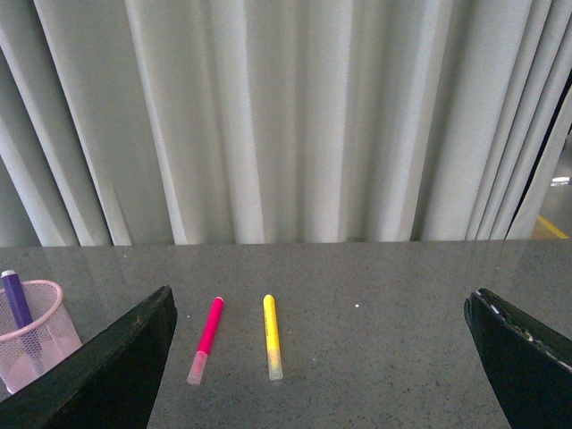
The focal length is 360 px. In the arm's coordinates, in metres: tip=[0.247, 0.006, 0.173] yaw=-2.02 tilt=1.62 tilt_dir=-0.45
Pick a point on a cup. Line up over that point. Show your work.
Cup: pixel (45, 344)
Where the gripper would land: below the picture
Offset right in the picture ≈ -0.264 m
Offset up in the picture ≈ 0.185 m
Picture right, in the arm's axes = (cos(yaw), sin(yaw)) = (cos(-2.02), sin(-2.02)) = (-0.434, -0.901)
Picture up, in the arm's axes = (-sin(yaw), cos(yaw)) = (0.901, -0.434)
Move = offset right * picture right + offset up * picture up = -0.264 * (-0.434, -0.901) + 0.185 * (0.901, -0.434) = (0.281, 0.158) m
Target = tip + move = (0.247, 0.006) + (0.281, 0.158) = (0.528, 0.164) m
Distance to move = sqrt(0.281^2 + 0.158^2) = 0.322 m
Already lined up (within 0.02 m)? 0.322 >= 0.02, so no
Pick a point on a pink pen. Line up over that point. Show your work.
Pink pen: pixel (206, 338)
Where the gripper would land: below the picture
Offset right in the picture ≈ -0.118 m
Offset up in the picture ≈ 0.253 m
Picture right, in the arm's axes = (cos(yaw), sin(yaw)) = (cos(-2.02), sin(-2.02)) = (-0.434, -0.901)
Picture up, in the arm's axes = (-sin(yaw), cos(yaw)) = (0.901, -0.434)
Move = offset right * picture right + offset up * picture up = -0.118 * (-0.434, -0.901) + 0.253 * (0.901, -0.434) = (0.279, -0.003) m
Target = tip + move = (0.247, 0.006) + (0.279, -0.003) = (0.526, 0.003) m
Distance to move = sqrt(0.279^2 + (-0.003)^2) = 0.279 m
Already lined up (within 0.02 m)? 0.279 >= 0.02, so no
